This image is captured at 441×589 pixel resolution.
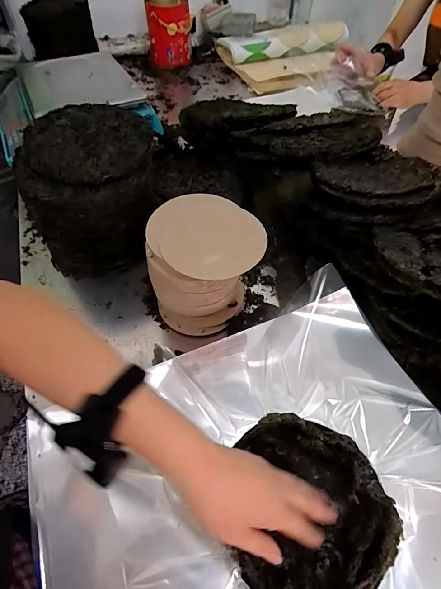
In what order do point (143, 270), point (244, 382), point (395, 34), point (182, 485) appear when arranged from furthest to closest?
point (395, 34) > point (143, 270) > point (244, 382) > point (182, 485)

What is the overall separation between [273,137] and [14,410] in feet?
3.96

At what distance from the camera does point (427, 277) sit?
0.44 m

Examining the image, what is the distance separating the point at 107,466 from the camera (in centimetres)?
29.4

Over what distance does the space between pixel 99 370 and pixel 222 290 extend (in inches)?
8.96

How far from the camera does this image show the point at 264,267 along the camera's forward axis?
2.088 ft

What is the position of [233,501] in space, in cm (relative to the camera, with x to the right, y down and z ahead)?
(1.1, 17.1, 27.8)

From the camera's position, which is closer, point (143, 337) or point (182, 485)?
point (182, 485)

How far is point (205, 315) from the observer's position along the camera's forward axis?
21.49 inches

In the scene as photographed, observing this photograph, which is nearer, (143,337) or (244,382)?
(244,382)

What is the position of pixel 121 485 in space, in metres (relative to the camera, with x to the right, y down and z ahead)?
(-0.107, 0.206, 0.363)

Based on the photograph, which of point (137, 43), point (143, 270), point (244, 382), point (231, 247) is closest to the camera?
point (231, 247)

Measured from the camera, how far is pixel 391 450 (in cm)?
36.6

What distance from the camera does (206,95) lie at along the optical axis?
116.3 centimetres

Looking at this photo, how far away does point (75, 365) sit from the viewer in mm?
275

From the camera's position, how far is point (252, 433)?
0.38 m

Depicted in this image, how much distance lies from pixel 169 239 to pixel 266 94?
928 mm

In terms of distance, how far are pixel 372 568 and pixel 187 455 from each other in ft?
0.66

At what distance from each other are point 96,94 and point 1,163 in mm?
368

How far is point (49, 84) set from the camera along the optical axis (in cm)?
74.9

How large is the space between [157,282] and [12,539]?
13.07 inches

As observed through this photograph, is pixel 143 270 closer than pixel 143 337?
No

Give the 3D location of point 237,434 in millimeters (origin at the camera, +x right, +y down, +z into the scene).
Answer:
(20, 159, 383)
